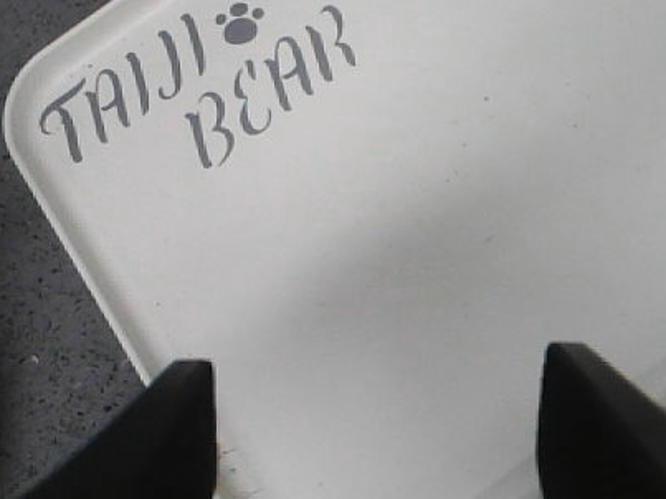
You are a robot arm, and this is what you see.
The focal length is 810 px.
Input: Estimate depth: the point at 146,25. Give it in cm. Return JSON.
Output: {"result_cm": 35.7}
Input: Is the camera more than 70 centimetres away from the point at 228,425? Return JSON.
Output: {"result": false}
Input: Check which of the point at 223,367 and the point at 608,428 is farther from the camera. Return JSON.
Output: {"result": "point at 223,367"}
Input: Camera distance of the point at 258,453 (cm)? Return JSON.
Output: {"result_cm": 31.1}
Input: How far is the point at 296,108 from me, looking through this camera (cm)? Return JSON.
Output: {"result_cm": 33.6}
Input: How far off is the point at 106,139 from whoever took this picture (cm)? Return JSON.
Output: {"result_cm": 35.1}
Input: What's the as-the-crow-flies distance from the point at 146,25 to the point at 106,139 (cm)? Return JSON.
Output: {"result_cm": 5.3}
